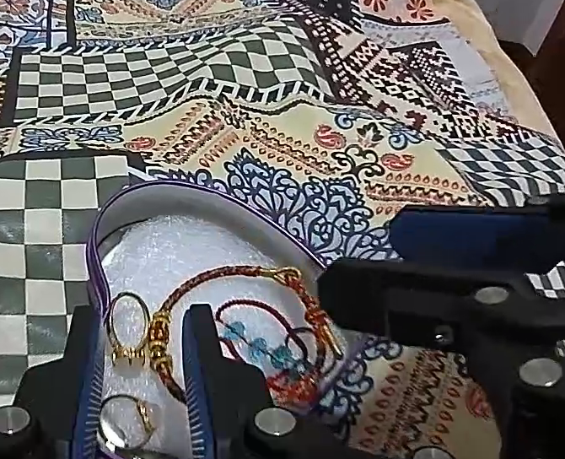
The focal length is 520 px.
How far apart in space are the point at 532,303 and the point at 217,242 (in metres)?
0.120

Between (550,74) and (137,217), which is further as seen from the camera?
(550,74)

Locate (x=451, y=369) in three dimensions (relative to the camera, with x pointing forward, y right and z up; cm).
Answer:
(18.2, 6.5, -5.1)

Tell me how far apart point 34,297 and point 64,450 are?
0.374 feet

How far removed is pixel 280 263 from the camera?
18.7 cm

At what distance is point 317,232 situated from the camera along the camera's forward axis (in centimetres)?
23.4

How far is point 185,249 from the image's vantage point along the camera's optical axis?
182 mm

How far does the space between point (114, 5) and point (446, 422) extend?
0.395m

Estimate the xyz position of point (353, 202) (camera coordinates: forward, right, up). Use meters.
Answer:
(0.251, 0.035, 0.013)

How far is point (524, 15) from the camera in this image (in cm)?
191.2

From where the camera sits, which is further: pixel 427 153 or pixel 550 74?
pixel 550 74

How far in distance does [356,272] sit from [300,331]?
56 mm

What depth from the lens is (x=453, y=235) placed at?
0.490 ft

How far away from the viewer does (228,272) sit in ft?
0.595

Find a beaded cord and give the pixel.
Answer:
(268, 345)

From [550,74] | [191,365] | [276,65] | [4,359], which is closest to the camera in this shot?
[191,365]

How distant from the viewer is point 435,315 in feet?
0.343

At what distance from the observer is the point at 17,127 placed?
23.6cm
